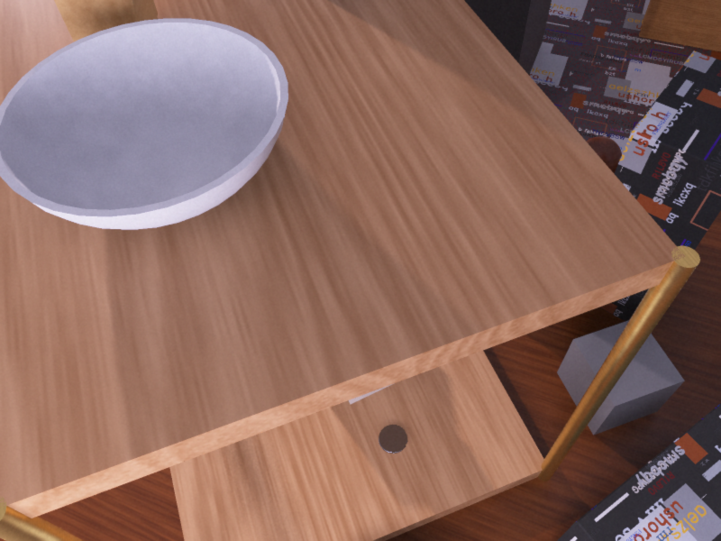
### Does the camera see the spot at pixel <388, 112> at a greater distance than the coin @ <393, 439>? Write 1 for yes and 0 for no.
0

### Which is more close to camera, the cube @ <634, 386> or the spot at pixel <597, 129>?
The cube @ <634, 386>

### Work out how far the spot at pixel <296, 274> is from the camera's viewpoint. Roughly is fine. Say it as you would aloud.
Twenty-two centimetres

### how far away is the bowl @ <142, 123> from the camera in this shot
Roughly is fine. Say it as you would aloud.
Twenty-seven centimetres

